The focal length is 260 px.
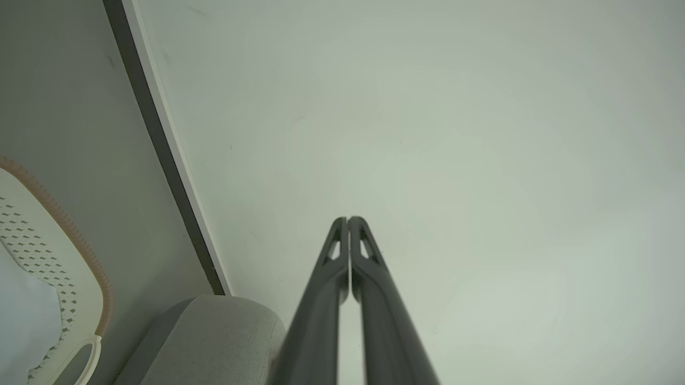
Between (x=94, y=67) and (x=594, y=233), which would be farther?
(x=594, y=233)

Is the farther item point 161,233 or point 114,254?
point 161,233

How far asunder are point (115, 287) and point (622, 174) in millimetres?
1251

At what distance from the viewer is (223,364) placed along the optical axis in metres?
0.528

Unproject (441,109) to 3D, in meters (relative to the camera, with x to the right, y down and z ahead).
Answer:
(0.224, -0.213, 0.583)

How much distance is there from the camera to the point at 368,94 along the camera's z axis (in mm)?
573

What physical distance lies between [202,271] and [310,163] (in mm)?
573

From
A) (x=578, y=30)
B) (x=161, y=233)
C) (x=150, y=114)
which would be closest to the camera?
(x=578, y=30)

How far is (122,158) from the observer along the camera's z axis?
1.853 feet

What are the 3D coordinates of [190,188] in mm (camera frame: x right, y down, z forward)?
(-415, -43, 711)

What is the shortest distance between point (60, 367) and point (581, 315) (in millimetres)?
1446

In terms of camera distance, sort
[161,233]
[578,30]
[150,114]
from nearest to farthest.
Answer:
[578,30], [150,114], [161,233]

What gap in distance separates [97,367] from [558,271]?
1255 millimetres

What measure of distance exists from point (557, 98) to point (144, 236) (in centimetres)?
101.9

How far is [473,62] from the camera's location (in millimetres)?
530

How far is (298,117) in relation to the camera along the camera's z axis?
0.605m

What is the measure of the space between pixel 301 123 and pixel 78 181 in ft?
1.470

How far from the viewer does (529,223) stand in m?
0.733

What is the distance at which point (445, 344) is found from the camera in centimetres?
107.6

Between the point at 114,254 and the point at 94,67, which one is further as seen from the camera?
the point at 114,254

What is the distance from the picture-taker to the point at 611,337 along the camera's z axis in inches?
40.21

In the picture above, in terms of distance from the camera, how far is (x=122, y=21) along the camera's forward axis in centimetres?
50.4

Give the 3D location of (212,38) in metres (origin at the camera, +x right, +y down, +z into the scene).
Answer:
(-0.265, -0.341, 0.524)
